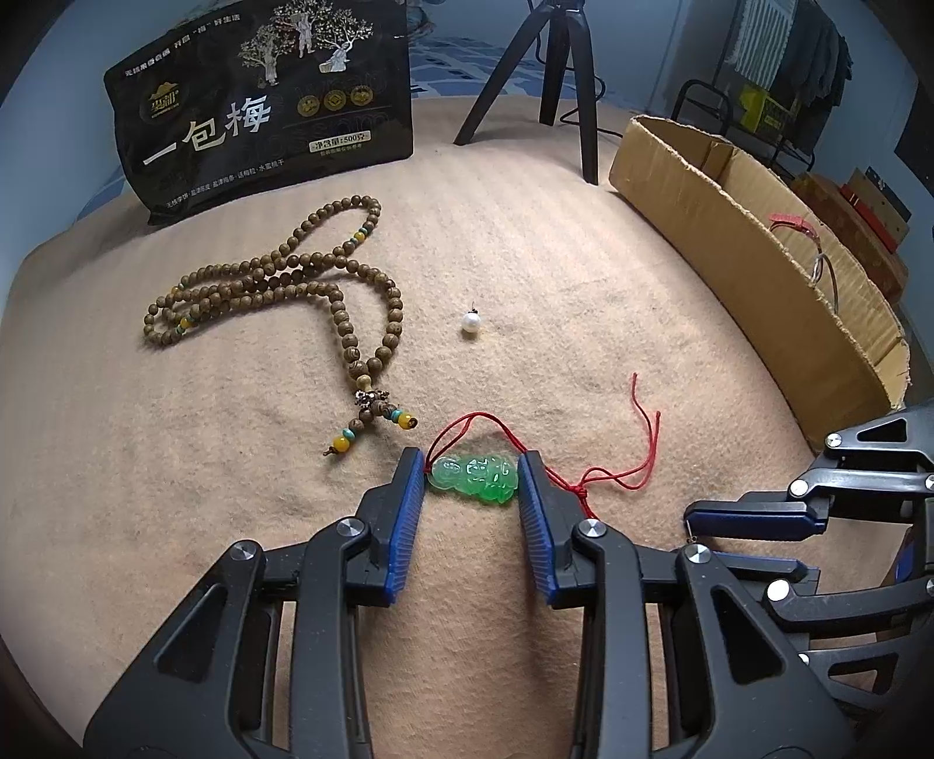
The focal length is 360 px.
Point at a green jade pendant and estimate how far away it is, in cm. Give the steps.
Position in the image: (491, 478)
Opposite edges: (468, 495), (479, 456)
Span in the image = √((479 − 468)² + (495 − 456)²) = 41 px
Actual span ≈ 1.4 cm
Depth = focal length × actual span ÷ span in the image = 360 × 1.4 ÷ 41 = 12.3 cm
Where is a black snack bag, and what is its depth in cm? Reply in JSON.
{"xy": [257, 96], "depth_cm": 16.8}
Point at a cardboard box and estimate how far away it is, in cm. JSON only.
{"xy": [705, 193], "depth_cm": 15.5}
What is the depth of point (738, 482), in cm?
12.3
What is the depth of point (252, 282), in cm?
15.8
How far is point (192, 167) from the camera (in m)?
0.181
